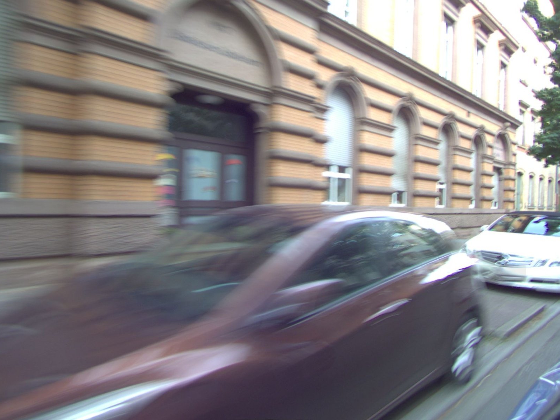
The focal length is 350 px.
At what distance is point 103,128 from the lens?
5118 millimetres

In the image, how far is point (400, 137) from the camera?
1198 centimetres

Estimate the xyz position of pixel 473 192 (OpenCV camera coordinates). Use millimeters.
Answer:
(8902, -766, 16252)

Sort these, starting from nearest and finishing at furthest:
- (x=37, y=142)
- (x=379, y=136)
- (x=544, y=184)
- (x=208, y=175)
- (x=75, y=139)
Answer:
(x=37, y=142), (x=75, y=139), (x=208, y=175), (x=379, y=136), (x=544, y=184)

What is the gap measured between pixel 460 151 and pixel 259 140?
10.2m

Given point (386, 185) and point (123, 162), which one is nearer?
point (123, 162)

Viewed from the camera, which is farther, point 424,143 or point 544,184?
point 544,184

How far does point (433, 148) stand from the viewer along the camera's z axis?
12.9 metres

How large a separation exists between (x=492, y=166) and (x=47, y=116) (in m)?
18.1

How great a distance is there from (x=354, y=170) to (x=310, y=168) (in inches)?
81.0

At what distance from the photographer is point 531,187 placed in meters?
21.4

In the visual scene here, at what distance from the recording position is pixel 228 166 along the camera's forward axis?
25.4 ft

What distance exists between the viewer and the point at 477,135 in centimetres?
1613

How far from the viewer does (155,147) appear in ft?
18.8

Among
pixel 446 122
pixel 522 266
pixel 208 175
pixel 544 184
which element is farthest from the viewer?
pixel 544 184

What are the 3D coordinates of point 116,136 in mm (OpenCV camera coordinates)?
(-2538, -1101, 5326)

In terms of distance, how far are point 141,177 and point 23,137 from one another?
1639 millimetres

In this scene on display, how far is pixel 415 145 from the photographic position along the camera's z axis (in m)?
12.2

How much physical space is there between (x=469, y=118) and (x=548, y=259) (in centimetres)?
1053

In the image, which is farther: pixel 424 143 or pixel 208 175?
pixel 424 143

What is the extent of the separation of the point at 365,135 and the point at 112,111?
6964 mm

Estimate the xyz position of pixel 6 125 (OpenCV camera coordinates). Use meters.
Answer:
(-3.93, -1.17, 4.88)

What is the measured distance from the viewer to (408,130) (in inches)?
484
